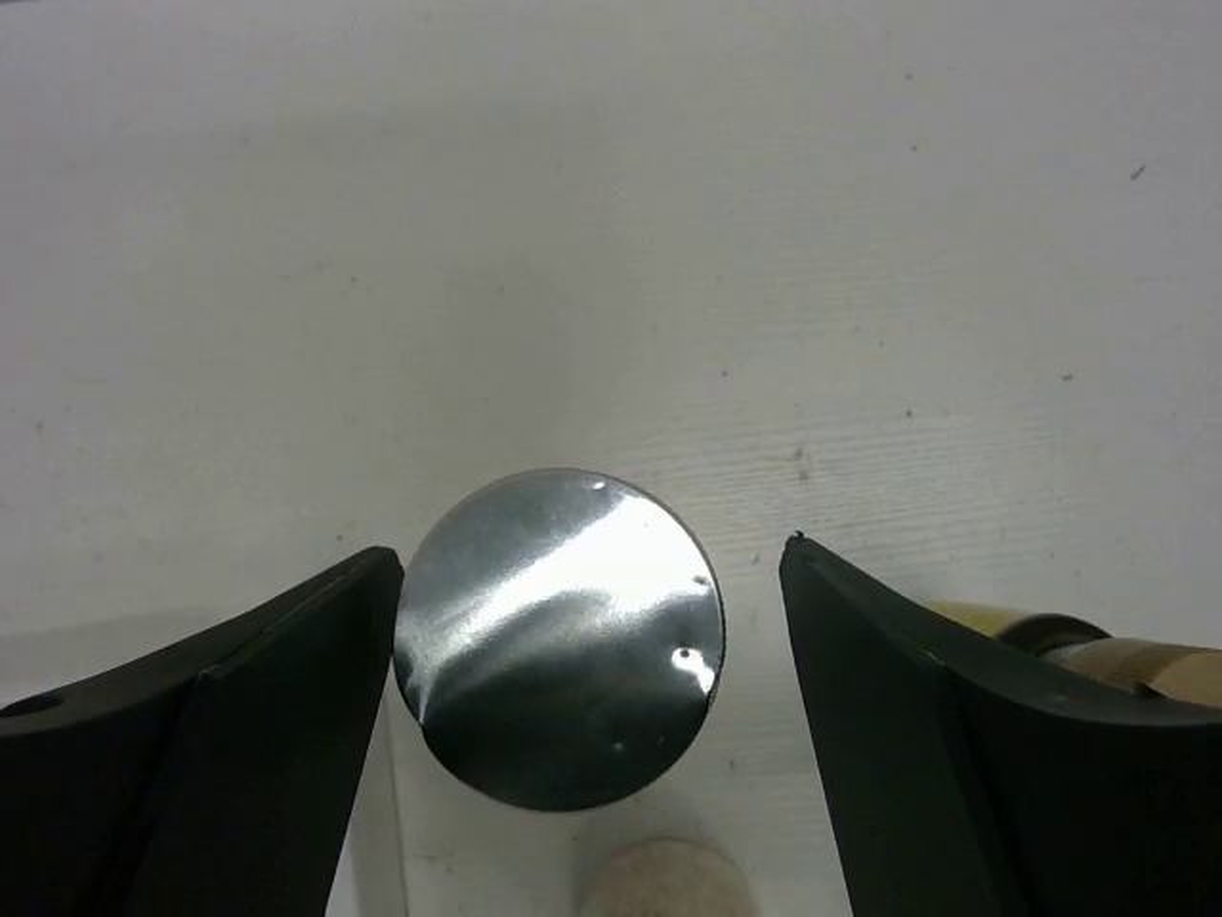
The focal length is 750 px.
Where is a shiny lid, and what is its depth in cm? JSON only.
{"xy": [560, 637], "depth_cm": 12.6}
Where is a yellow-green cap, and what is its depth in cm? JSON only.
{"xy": [665, 883], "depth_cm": 25.1}
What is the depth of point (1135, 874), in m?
0.054
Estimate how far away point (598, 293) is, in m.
0.298
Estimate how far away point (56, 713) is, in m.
0.072
